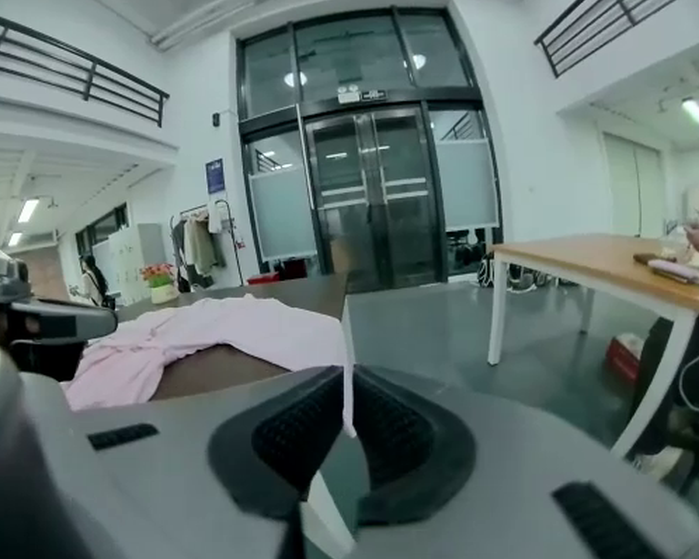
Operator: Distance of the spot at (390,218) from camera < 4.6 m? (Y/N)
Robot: Y.
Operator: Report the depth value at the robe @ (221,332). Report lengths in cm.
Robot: 41.0 cm.
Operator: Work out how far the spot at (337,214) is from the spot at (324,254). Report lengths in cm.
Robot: 57.5 cm.
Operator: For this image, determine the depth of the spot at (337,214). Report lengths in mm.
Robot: 2717 mm.
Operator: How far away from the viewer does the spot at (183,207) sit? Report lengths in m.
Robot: 2.513 m.
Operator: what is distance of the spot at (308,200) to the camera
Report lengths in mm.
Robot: 2727 mm.
